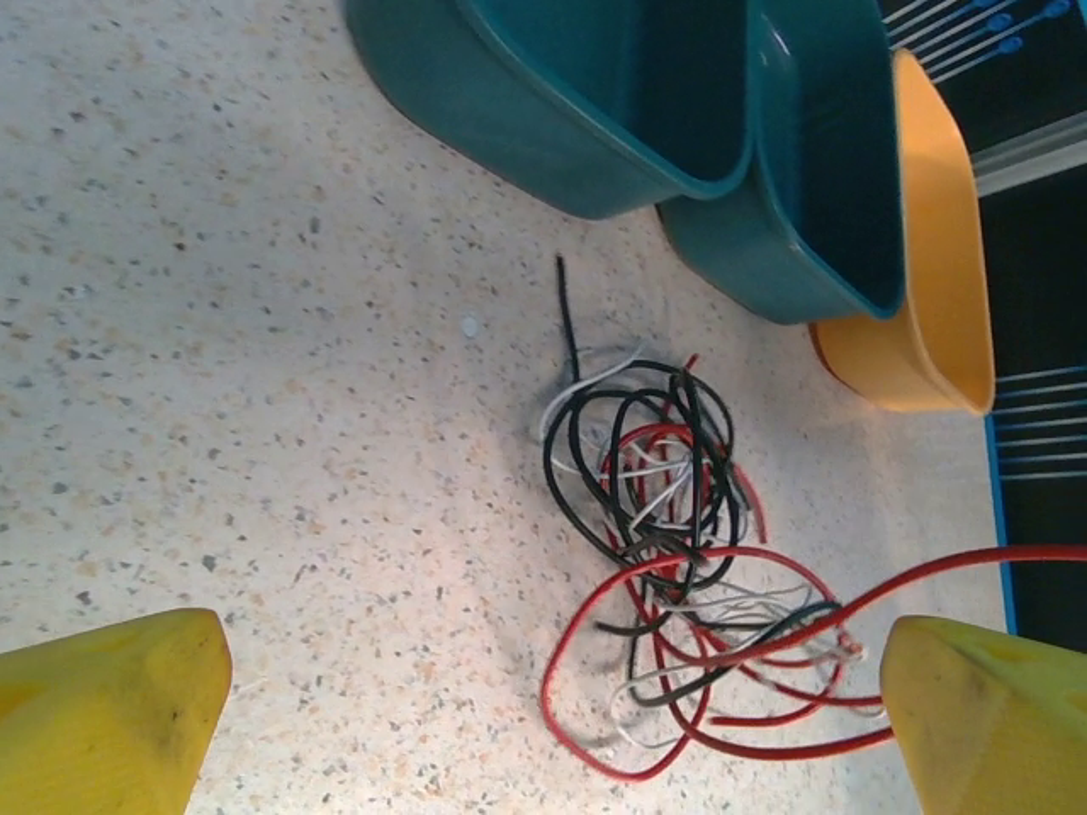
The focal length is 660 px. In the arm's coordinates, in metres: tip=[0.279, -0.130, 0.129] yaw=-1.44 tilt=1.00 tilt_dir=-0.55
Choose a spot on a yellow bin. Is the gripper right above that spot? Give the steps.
Yellow bin: at (926, 357)
Going straight down, the gripper lands at: (248, 608)
Gap right in the picture ~ 0.343 m
Gap up in the picture ~ 0.130 m
Picture right, in the arm's axes = (cos(yaw), sin(yaw)) = (cos(-1.44), sin(-1.44)) = (0.130, -0.991)
Picture up, in the arm's axes = (-sin(yaw), cos(yaw)) = (0.991, 0.130)
Move = gap right * picture right + gap up * picture up = 0.343 * (0.130, -0.991) + 0.130 * (0.991, 0.130) = (0.173, -0.323) m
Target = tip + move = (0.279, -0.130) + (0.173, -0.323) = (0.452, -0.453) m
Distance to move = sqrt(0.173**2 + (-0.323)**2) = 0.366 m
Lined up (within 0.02 m)? 0.366 >= 0.02, so no
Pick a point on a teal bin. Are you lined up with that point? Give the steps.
Teal bin: at (647, 123)
Going straight down, the gripper lands at: (248, 608)
Gap right in the picture ~ 0.152 m
Gap up in the picture ~ 0.216 m
Picture right, in the arm's axes = (cos(yaw), sin(yaw)) = (cos(-1.44), sin(-1.44)) = (0.130, -0.991)
Picture up, in the arm's axes = (-sin(yaw), cos(yaw)) = (0.991, 0.130)
Move = gap right * picture right + gap up * picture up = 0.152 * (0.130, -0.991) + 0.216 * (0.991, 0.130) = (0.234, -0.123) m
Target = tip + move = (0.279, -0.130) + (0.234, -0.123) = (0.513, -0.253) m
Distance to move = sqrt(0.234**2 + (-0.123)**2) = 0.264 m
Lined up (within 0.02 m)? 0.264 >= 0.02, so no
